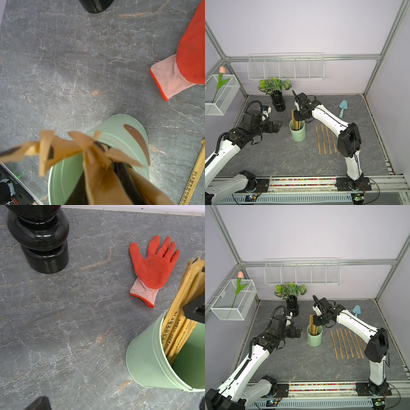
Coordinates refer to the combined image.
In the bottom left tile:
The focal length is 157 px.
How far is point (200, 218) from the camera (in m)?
0.572
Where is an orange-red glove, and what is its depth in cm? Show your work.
Location: (154, 263)
Endpoints: (131, 258), (169, 277)
Size in pixels = √((169 - 131)² + (277 - 258)²) = 42 px
Physical size ≈ 11.2 cm
Depth = focal length × physical size / size in pixels = 157 × 11.2 / 42 = 41.9 cm
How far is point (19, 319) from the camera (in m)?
0.306
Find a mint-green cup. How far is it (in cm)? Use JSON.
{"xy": [150, 362], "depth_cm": 21.2}
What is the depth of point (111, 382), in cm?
30.6
